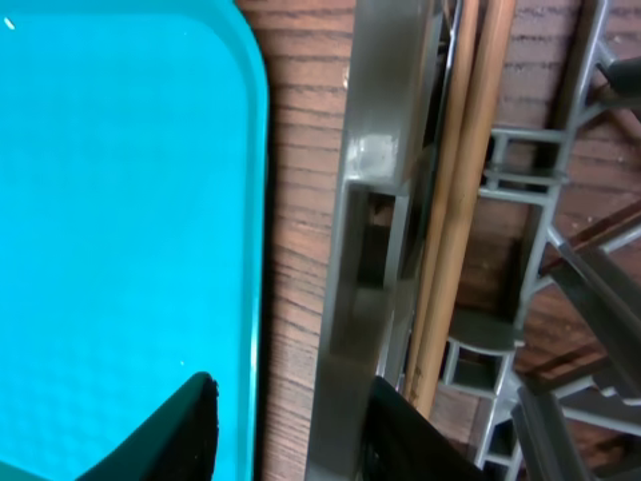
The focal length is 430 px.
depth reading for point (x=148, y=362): 9 in
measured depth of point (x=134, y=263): 8 in
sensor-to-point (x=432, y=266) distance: 6 in
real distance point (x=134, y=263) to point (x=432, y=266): 5 in
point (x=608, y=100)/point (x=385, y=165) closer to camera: point (x=385, y=165)
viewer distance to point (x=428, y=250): 6 in
